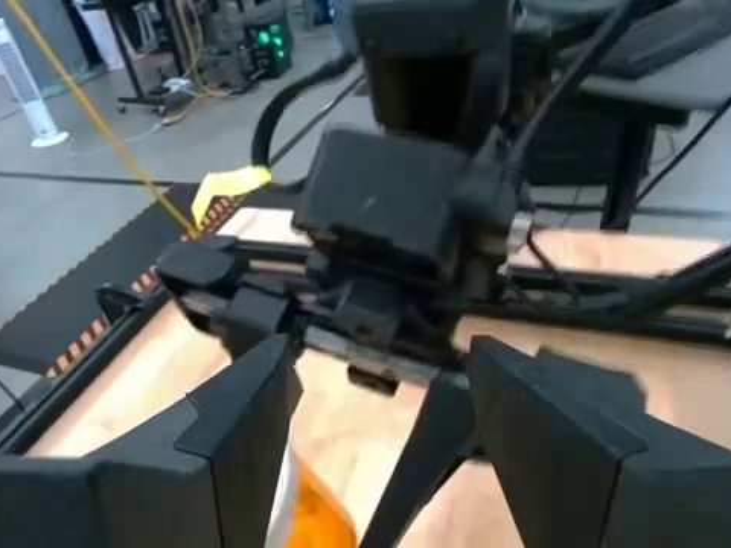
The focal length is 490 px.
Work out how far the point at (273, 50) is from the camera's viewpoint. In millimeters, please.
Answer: 4325 mm
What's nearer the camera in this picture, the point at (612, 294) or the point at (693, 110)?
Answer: the point at (612, 294)
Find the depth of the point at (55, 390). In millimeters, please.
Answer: 471 mm
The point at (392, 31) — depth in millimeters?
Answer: 161 mm
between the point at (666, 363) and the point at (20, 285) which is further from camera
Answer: the point at (20, 285)
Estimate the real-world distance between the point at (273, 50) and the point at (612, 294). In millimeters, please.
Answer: 4452 mm
